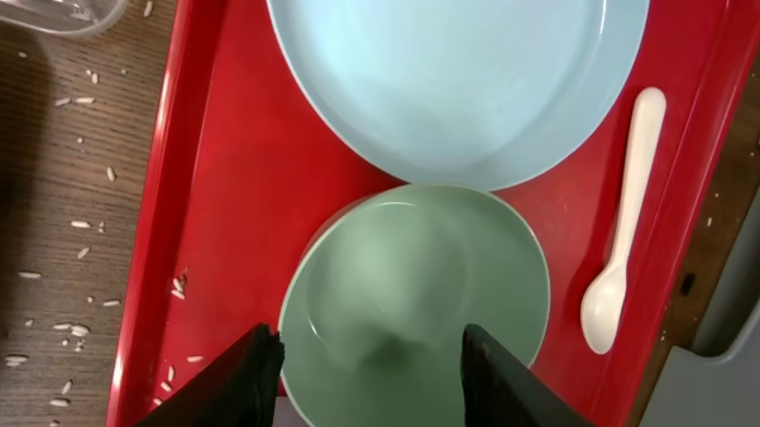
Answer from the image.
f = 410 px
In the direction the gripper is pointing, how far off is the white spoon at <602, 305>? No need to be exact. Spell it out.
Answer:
Twelve centimetres.
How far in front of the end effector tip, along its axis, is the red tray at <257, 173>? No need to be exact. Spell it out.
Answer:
Ten centimetres.
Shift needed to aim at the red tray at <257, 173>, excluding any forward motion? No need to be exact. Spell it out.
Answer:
Five centimetres left, then zero centimetres up.
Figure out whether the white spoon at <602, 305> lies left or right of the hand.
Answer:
Right.
